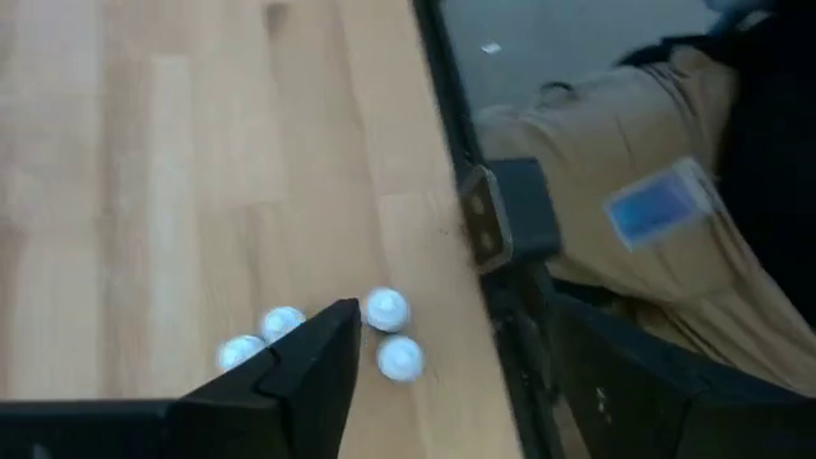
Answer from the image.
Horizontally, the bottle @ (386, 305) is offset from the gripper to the left.
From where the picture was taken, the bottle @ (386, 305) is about 162 mm away.
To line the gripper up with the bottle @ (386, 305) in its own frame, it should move 20 mm left and 26 mm down.
